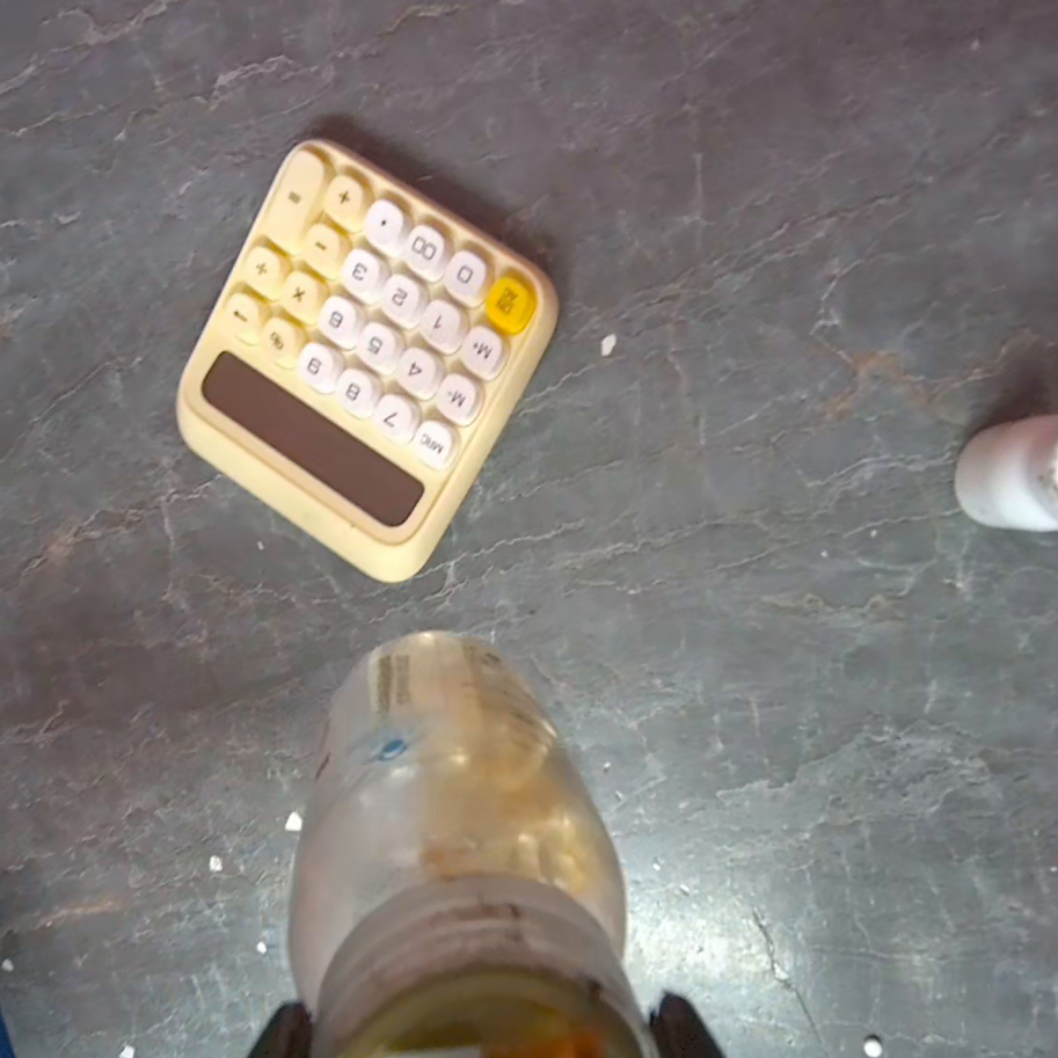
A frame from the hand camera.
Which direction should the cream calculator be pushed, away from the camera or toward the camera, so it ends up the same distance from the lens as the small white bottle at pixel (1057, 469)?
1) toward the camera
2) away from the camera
1

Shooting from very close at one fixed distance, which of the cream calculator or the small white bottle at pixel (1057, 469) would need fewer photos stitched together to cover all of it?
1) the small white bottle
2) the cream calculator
1

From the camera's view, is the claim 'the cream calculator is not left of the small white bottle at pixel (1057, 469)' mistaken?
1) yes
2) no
1

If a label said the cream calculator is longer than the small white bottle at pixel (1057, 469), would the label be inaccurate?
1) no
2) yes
1

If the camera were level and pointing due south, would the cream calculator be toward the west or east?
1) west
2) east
2

